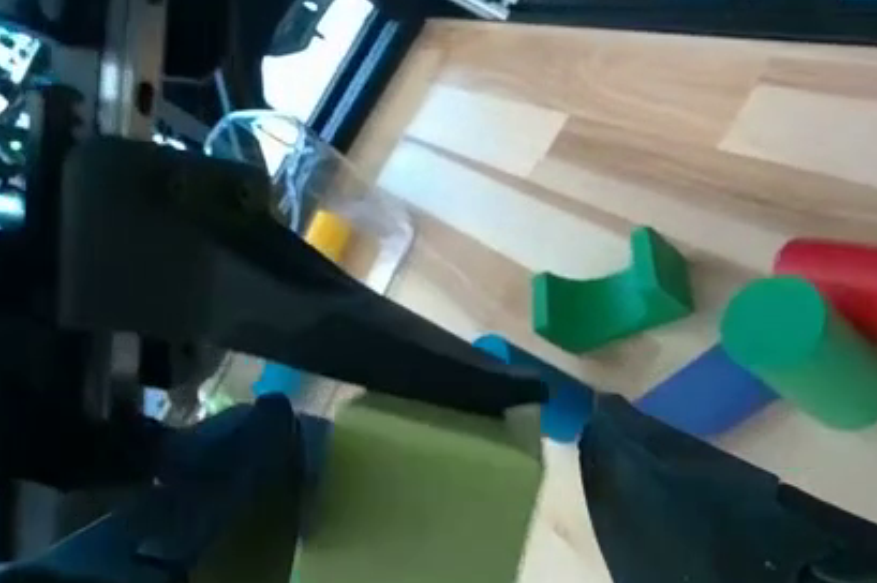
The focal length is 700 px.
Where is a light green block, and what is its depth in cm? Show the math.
Position in the image: (408, 560)
Edges: (322, 484), (525, 535)
Span in pixels = √((525 - 322)² + (535 - 484)²) = 209 px
Actual span ≈ 2.9 cm
Distance = focal length × actual span / span in pixels = 700 × 2.9 / 209 = 9.7 cm
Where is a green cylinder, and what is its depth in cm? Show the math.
Position in the image: (790, 337)
Edges: (776, 388), (844, 320)
Span in pixels = √((844 - 776)² + (388 - 320)²) = 96 px
Actual span ≈ 2.6 cm
Distance = focal length × actual span / span in pixels = 700 × 2.6 / 96 = 19.0 cm
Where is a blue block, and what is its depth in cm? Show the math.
Position in the image: (715, 393)
Edges: (683, 369), (725, 429)
Span in pixels = √((725 - 683)² + (429 - 369)²) = 73 px
Actual span ≈ 2.5 cm
Distance = focal length × actual span / span in pixels = 700 × 2.5 / 73 = 24.0 cm
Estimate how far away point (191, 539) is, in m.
0.063
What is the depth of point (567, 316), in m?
0.308
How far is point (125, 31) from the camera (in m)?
0.124
